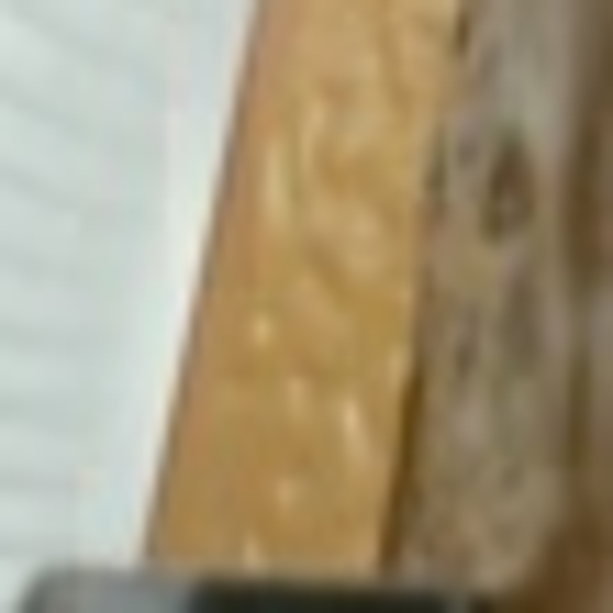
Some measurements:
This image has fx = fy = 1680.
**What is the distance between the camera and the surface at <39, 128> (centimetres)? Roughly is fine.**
17

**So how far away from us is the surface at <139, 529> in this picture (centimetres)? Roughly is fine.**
18

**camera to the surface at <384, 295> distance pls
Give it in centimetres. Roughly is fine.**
13

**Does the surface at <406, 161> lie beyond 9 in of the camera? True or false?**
False.

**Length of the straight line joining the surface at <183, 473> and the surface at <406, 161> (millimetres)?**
35

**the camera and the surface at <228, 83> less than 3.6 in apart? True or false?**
False.

